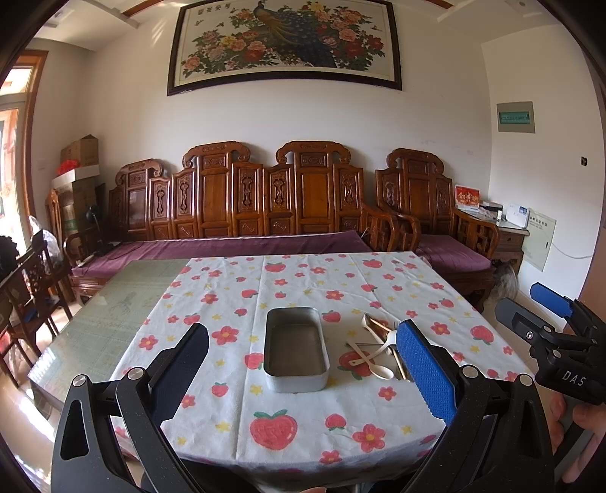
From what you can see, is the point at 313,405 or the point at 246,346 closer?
the point at 313,405

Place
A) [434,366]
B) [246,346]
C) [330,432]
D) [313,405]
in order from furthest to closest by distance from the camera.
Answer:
[246,346] > [313,405] > [330,432] > [434,366]

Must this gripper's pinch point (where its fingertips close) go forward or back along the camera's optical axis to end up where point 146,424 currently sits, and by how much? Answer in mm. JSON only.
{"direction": "back", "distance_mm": 89}

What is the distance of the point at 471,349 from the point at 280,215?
1.373m

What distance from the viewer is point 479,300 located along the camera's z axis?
122.0 cm

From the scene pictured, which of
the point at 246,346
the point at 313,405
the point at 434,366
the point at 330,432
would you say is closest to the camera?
the point at 434,366

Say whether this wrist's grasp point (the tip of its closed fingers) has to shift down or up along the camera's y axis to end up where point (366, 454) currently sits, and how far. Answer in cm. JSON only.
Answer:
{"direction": "down", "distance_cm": 27.7}

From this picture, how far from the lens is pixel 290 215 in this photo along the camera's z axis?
5.174 feet

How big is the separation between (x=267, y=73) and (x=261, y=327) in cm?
165.4

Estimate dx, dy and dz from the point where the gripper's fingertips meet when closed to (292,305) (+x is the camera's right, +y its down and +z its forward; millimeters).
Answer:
(-28, 100, 525)

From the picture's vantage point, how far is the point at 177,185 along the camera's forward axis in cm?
150.1

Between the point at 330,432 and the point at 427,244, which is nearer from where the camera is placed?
the point at 330,432

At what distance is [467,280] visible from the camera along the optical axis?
1128mm

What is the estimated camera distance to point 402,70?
1.264 m

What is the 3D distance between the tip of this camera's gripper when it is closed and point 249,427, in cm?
32.6

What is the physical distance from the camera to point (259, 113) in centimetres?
140.3

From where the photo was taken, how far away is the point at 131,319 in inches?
21.62

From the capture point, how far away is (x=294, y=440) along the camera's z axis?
0.965 feet

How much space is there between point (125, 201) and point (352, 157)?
1.844 meters

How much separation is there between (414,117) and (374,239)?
1085mm

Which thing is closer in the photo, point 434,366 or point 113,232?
point 434,366

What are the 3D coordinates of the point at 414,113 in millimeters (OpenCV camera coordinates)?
(876, -1126, 1415)

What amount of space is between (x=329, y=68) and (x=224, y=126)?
0.880m

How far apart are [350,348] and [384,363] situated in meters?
0.087

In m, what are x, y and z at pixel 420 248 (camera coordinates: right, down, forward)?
(0.708, -0.059, 1.268)

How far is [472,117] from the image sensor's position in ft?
4.562

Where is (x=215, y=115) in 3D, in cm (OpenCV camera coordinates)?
(-63.5, -103.6, 138.0)
